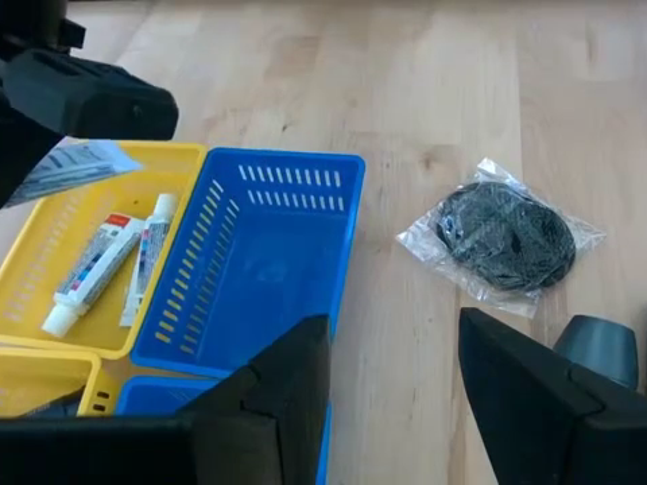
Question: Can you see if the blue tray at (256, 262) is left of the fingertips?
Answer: Yes

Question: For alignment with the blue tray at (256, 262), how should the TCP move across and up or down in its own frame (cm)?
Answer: Left 8.0 cm, down 6.4 cm

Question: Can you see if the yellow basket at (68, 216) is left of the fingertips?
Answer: Yes

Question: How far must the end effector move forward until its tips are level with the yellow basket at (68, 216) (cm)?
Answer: 20.9 cm

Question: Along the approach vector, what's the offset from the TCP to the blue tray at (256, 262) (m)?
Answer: 0.199 m

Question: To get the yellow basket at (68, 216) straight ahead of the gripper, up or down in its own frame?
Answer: Down

